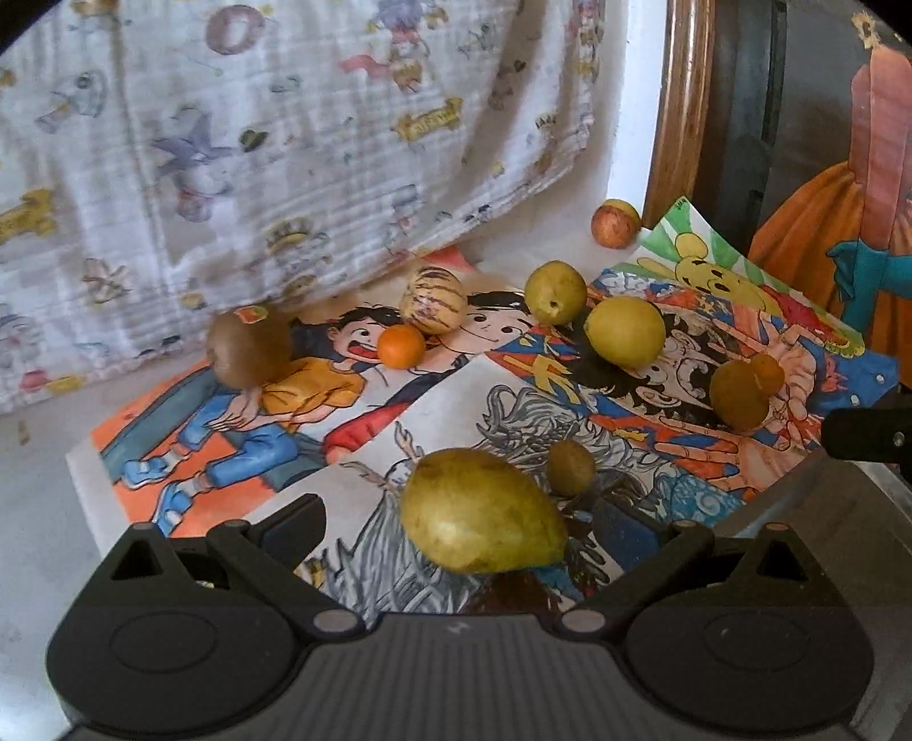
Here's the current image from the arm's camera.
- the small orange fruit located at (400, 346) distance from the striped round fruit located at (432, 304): 0.04 meters
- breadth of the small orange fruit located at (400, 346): 0.03 meters
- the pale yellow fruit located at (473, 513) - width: 0.06 meters
